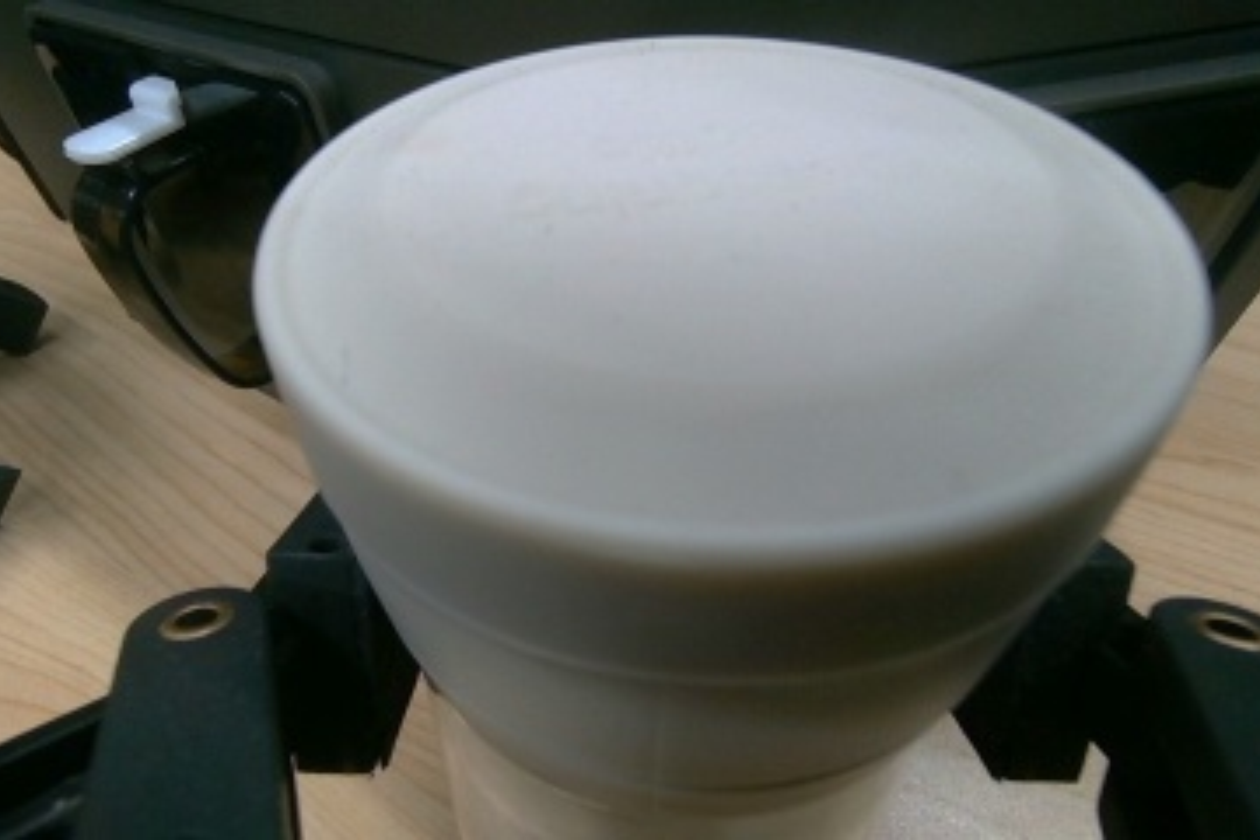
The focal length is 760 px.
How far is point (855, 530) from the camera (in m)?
0.04
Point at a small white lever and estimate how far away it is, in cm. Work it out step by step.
Pixel: (124, 120)
Edge pixels: (66, 156), (179, 93)
Apparent size = √((179 - 66)² + (156 - 93)²) = 129 px
Actual size ≈ 1.9 cm
Distance = focal length · actual size / apparent size = 760 · 1.9 / 129 = 11.2 cm
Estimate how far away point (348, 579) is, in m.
0.07
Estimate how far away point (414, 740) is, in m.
0.13
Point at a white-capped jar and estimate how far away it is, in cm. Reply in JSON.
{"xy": [736, 351], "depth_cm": 4.8}
